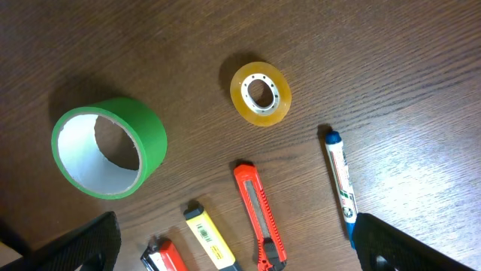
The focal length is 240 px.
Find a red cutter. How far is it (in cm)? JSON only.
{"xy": [273, 257], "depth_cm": 27.9}
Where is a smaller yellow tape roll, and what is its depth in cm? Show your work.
Position in the image: (261, 116)
Endpoints: (242, 66), (279, 121)
Span in the image = √((279 − 242)² + (121 − 66)²) = 66 px
Real span ≈ 5.8 cm
Distance = focal length × real span ÷ span in the image = 240 × 5.8 ÷ 66 = 21.1 cm
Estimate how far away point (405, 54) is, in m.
0.21
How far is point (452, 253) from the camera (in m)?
0.27
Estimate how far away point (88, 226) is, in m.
0.08
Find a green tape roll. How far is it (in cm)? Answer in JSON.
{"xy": [109, 181], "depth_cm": 24.5}
